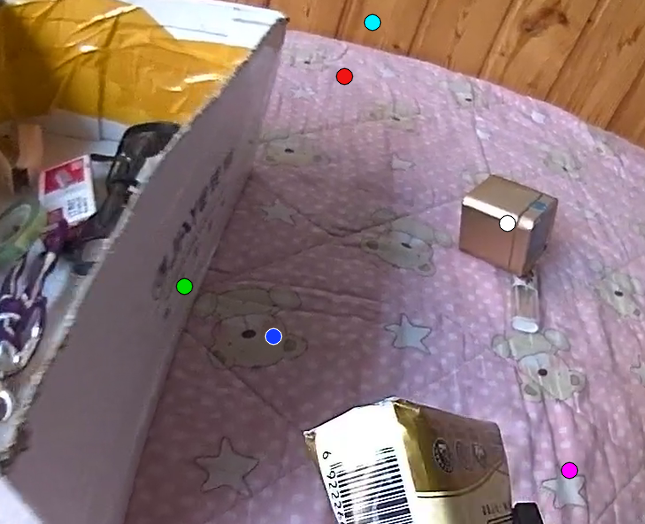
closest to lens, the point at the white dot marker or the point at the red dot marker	The point at the white dot marker
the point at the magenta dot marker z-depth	10.0 inches
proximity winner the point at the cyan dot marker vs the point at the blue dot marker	The point at the blue dot marker
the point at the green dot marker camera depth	9.8 inches
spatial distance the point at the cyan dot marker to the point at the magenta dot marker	21.6 inches
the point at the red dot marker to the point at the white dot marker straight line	11.5 inches
